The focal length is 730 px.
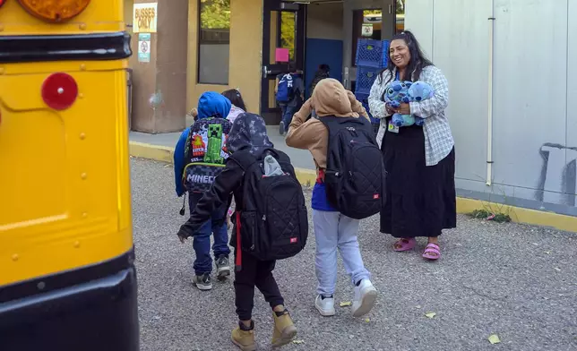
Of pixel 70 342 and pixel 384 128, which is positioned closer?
pixel 70 342

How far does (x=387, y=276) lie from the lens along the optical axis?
5.66 metres

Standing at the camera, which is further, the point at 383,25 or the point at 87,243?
the point at 383,25

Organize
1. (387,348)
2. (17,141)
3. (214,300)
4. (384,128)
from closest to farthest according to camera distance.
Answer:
(17,141)
(387,348)
(214,300)
(384,128)

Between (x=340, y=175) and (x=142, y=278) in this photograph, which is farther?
(x=142, y=278)

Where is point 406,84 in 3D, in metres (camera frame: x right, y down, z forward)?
(0.94, -0.72, 5.83)

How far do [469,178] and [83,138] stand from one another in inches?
250

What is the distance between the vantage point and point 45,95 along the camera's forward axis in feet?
6.91

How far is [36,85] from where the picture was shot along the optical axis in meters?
2.10

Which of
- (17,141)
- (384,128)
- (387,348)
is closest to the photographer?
(17,141)

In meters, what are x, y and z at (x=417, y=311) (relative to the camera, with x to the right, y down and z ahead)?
(0.87, 0.91, 4.93)

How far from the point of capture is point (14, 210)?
207cm

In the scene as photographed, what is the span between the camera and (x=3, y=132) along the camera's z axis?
2.03 m

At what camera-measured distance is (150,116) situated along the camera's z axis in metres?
13.2

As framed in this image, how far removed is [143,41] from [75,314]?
11673 millimetres

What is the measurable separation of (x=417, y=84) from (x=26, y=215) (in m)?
4.15

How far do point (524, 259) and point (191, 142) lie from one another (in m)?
2.97

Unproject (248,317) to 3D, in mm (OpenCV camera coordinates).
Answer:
(-231, 824, 4246)

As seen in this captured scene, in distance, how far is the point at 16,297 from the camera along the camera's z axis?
2078 mm

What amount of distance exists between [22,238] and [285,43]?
40.5 ft

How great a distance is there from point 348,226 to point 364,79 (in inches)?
252

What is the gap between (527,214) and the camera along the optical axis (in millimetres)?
7117

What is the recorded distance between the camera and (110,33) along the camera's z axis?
228 cm
